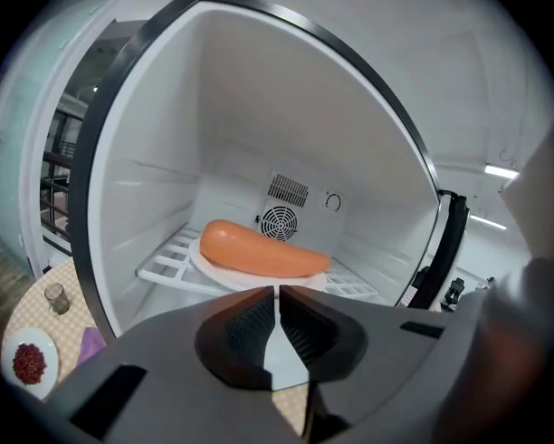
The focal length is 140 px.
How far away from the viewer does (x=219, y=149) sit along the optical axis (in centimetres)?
20.4

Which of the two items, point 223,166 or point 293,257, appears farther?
point 223,166

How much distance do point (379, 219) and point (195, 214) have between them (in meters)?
0.357

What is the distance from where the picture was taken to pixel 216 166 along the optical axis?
0.212 m

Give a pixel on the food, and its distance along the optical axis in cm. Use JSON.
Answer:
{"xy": [261, 249], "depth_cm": 13.3}

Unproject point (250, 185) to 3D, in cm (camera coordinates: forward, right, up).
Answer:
(23.8, -4.8, 6.6)

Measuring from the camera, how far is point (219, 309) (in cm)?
6.5

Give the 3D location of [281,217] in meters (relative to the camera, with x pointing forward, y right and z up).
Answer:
(0.271, 0.010, 0.010)

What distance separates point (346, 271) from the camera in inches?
10.81

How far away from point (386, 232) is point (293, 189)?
7.94 inches

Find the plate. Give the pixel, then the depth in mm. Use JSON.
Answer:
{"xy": [227, 275], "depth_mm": 122}

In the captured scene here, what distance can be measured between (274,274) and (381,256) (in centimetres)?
21.8

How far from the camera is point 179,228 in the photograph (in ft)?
0.596

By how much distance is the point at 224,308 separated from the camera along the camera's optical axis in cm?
6.6

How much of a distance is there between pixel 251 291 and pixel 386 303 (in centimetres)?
24.9

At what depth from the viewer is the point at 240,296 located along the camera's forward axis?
83mm

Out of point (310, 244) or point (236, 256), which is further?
point (310, 244)

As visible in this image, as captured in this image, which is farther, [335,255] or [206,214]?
[335,255]

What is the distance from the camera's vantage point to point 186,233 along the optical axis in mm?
194
